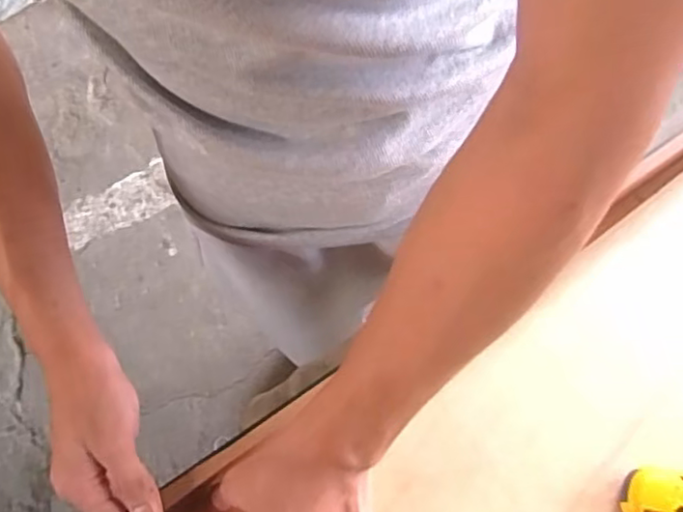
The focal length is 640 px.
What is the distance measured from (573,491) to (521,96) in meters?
0.304

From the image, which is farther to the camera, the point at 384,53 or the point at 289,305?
the point at 289,305

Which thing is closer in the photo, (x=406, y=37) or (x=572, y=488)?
(x=406, y=37)

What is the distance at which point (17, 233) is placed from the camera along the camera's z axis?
36.9 centimetres

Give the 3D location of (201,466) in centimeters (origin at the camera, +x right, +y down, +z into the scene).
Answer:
(-8.9, 13.0, 40.9)

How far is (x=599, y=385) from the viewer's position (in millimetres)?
483

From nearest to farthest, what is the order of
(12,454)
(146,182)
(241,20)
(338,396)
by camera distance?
(241,20) < (338,396) < (12,454) < (146,182)

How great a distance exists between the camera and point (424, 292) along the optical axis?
304 millimetres

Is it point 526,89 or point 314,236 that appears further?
point 314,236

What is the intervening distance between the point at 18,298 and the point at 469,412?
31.0 cm

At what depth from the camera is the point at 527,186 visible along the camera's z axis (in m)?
0.249

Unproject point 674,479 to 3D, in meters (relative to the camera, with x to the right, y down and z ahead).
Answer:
(0.211, 0.140, 0.438)

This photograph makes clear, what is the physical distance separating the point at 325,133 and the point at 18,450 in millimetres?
1125

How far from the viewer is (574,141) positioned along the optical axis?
0.232 m

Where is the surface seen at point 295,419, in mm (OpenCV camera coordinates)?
(-28, 95, 388)

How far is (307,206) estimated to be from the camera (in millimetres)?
402

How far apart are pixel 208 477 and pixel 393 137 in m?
0.239

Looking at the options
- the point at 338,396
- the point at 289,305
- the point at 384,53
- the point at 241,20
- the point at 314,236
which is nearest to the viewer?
the point at 241,20

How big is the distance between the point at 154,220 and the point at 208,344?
1.002 ft

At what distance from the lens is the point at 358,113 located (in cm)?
32.8

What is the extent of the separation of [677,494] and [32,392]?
45.39 inches

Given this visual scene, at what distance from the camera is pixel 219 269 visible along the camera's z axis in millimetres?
546

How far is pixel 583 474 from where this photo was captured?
452 mm
